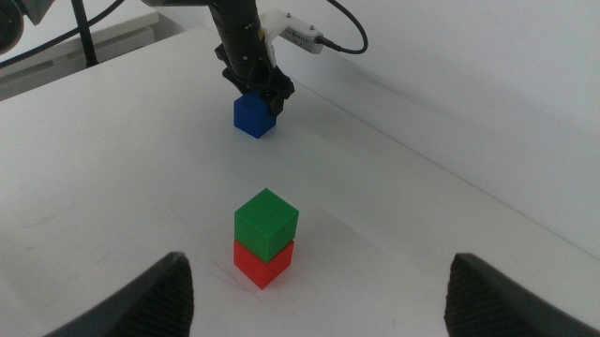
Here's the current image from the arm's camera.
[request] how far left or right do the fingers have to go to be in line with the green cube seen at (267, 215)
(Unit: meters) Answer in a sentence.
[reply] The sideways correction needed to align the end effector with the green cube seen at (267, 215) is 0.042 m left.
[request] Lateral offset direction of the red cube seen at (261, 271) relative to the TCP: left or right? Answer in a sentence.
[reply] To center on the red cube seen at (261, 271), the arm must translate left.
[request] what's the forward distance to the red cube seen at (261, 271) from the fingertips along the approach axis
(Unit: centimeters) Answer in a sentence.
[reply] For the fingertips to be even with the red cube seen at (261, 271), the arm must advance 31.7 cm.
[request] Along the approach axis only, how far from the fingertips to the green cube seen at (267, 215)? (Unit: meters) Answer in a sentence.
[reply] The approach-axis offset between the TCP and the green cube seen at (267, 215) is 0.303 m.
